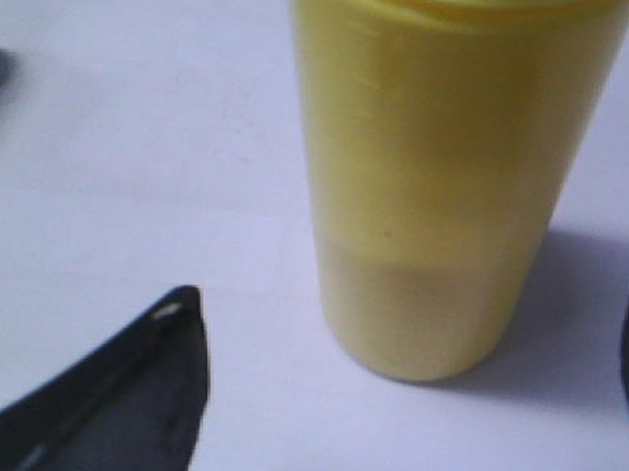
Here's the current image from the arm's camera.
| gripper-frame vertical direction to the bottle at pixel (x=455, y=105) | up |
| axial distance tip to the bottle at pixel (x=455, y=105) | 0.013 m |
